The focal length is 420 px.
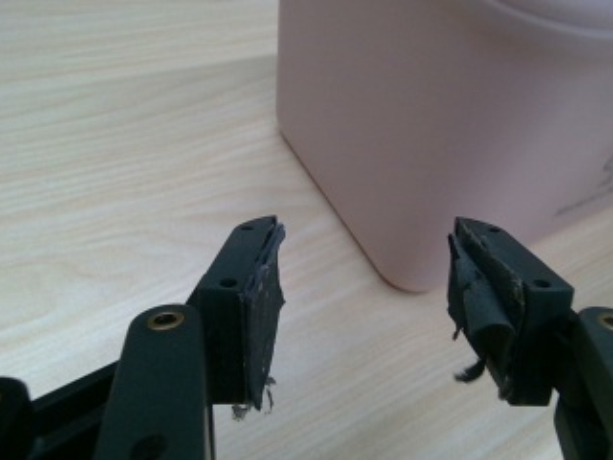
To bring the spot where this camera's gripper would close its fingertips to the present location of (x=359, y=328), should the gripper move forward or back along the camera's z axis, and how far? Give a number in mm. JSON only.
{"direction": "forward", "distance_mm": 65}

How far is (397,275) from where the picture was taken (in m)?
0.184

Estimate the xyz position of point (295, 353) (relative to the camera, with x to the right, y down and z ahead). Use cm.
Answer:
(-0.4, 5.0, 16.9)

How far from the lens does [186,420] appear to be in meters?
0.052

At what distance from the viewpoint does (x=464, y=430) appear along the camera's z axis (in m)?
0.155

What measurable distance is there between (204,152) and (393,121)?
4.97 inches

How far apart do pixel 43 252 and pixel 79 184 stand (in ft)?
0.137

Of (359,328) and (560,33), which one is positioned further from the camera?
(359,328)

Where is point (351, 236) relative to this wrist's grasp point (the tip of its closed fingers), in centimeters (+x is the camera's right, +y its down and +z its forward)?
(0.7, -0.4, 9.7)

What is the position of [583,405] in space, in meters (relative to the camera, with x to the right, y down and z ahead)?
(0.045, 0.029, 0.065)

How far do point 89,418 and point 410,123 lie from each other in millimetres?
122

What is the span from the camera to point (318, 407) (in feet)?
0.513

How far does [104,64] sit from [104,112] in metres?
0.053

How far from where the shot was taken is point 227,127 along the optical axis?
0.254m

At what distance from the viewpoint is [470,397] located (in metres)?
0.162

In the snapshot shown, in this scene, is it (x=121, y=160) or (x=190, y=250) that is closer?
(x=190, y=250)

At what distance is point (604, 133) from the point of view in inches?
5.66

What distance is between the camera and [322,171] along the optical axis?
0.698 ft

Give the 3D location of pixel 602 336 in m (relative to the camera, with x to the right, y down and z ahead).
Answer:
(0.047, 0.017, 0.062)

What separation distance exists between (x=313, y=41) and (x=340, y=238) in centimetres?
9.2

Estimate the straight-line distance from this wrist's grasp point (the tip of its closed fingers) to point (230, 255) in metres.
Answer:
0.041

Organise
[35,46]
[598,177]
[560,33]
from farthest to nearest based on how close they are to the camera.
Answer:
[35,46] → [598,177] → [560,33]

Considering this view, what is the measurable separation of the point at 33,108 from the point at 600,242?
333mm

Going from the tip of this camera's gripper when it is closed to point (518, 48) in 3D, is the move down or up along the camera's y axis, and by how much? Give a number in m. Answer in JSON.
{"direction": "up", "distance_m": 0.054}

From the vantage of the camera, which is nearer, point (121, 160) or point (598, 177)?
point (598, 177)

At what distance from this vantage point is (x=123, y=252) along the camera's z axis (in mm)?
193

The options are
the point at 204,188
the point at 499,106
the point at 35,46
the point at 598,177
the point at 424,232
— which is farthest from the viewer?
the point at 35,46
